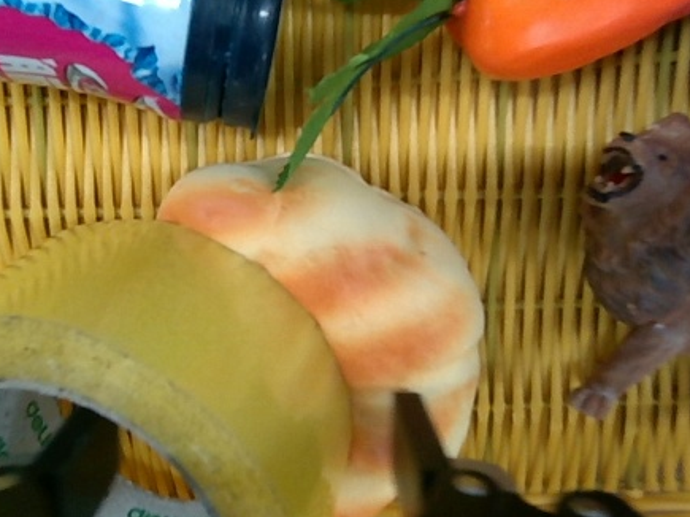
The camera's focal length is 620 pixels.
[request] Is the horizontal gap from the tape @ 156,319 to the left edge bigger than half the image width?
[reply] no
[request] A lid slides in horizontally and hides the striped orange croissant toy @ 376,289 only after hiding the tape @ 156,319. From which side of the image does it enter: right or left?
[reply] left
